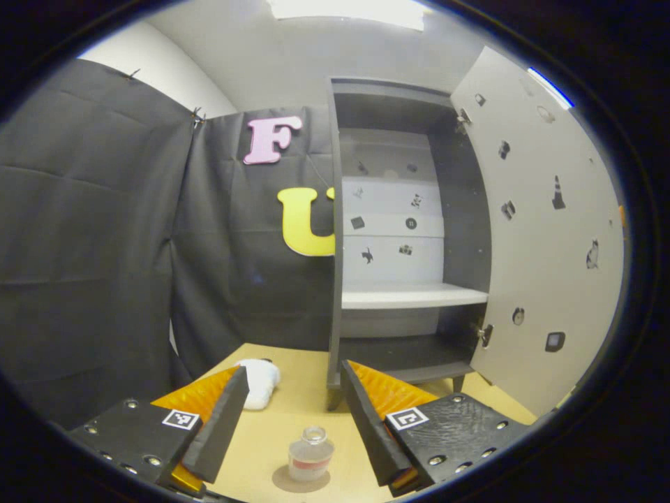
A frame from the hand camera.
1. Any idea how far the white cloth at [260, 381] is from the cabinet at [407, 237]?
Straight line: 66.2 centimeters.
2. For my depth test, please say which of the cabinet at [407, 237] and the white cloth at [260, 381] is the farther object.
I think the cabinet.
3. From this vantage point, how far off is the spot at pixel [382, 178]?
It's about 75.6 centimeters away.
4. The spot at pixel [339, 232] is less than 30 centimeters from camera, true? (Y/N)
N
